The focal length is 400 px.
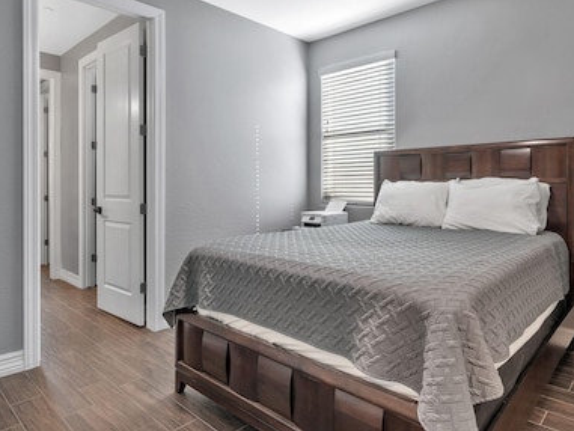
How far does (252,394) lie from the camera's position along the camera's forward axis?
1.93 meters

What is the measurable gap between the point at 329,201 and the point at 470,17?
7.44 feet

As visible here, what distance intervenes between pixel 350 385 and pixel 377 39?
135 inches

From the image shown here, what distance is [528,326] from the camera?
5.97ft

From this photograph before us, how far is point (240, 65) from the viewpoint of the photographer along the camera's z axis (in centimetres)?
384

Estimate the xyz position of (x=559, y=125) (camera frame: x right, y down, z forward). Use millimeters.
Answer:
(2003, -663, 2789)

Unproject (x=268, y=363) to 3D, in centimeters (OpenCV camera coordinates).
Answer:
(-7, 64, 183)

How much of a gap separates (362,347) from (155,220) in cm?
233

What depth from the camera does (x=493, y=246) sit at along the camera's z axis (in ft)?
7.15

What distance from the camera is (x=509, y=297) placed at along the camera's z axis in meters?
1.62

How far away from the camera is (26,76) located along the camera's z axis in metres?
2.58

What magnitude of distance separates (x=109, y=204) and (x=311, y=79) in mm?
2535

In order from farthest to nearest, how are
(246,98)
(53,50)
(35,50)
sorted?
(53,50) → (246,98) → (35,50)

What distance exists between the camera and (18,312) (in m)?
2.68

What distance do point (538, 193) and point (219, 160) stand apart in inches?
103

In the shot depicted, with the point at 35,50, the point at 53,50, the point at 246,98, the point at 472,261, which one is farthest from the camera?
the point at 53,50

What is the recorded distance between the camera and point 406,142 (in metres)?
3.74

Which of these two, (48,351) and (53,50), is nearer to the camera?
(48,351)

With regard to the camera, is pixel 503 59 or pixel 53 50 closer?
pixel 503 59

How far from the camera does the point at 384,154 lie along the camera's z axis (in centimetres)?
383

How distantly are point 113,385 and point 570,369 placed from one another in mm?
2797

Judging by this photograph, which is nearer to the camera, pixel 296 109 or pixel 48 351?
pixel 48 351

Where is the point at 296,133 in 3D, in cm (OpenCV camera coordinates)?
(12, -95, 450)
